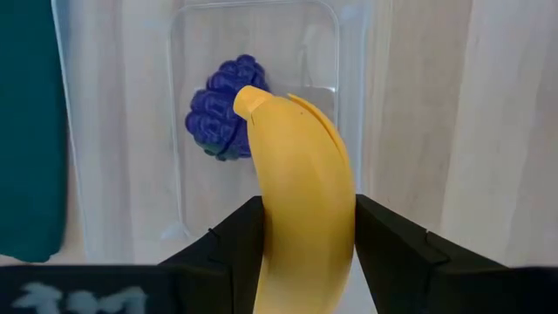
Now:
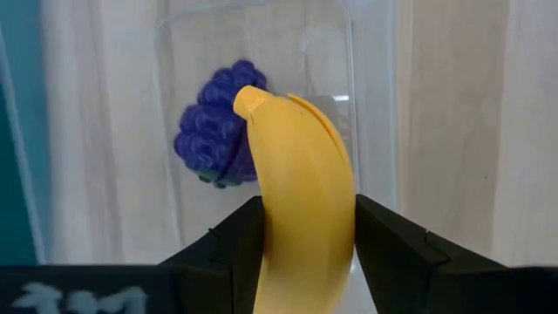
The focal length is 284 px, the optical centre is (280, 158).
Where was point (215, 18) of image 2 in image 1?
[224, 16]
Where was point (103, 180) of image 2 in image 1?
[118, 150]
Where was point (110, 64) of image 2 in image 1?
[130, 48]
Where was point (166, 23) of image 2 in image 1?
[181, 17]
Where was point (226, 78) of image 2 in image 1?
[231, 69]
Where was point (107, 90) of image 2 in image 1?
[126, 71]
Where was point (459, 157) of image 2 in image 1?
[420, 147]
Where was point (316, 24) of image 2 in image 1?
[309, 28]
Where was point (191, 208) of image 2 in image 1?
[194, 177]
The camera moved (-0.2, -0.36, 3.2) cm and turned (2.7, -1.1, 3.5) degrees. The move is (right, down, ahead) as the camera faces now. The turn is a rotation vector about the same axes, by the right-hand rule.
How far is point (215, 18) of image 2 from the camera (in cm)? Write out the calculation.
Same point in image 1: (224, 16)
Lens distortion: small
Corrected for the turn = (224, 16) rotated by (-2.7, 1.1, -3.5) degrees = (223, 36)
Shift in y = 36 - 18 = 18 px
Pixels from centre = 36 - 158 = -122 px
Depth = (focal length * move down - pixels from centre * move ahead) / shift = (284 * (-0.36) - (-122) * 3.2) / 18 = (-102.24 - (-390.4)) / 18 = 288.16 / 18 = 16.0 cm
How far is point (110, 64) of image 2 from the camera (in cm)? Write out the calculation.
Same point in image 1: (130, 48)
Lens distortion: small
Corrected for the turn = (130, 48) rotated by (-2.7, 1.1, -3.5) degrees = (133, 73)
Shift in x = 133 - 110 = 23 px
Pixels from centre = 133 - 280 = -147 px
Depth = (focal length * move right - pixels from centre * move ahead) / shift = (284 * (-0.2) - (-147) * 3.2) / 23 = (-56.8 - (-470.4)) / 23 = 413.6 / 23 = 18.0 cm
